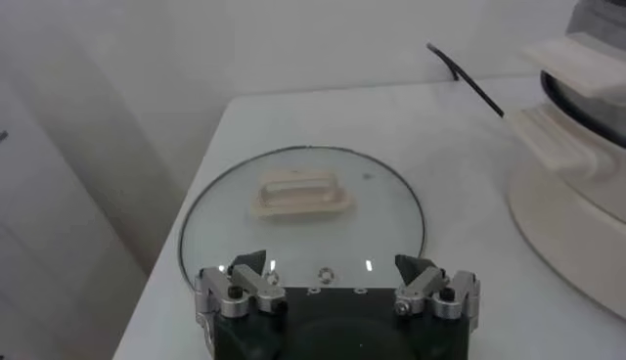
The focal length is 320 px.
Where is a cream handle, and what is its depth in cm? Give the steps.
Position in the image: (299, 193)
Endpoints: (257, 194), (344, 188)
Span in pixels = sqrt((344 - 257)^2 + (194 - 188)^2) = 87 px
Actual span ≈ 9.4 cm
Distance = focal length * actual span / span in pixels = 320 * 9.4 / 87 = 34.6 cm
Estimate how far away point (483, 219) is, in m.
0.353
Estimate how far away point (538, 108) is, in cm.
26.9
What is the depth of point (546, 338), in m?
0.254
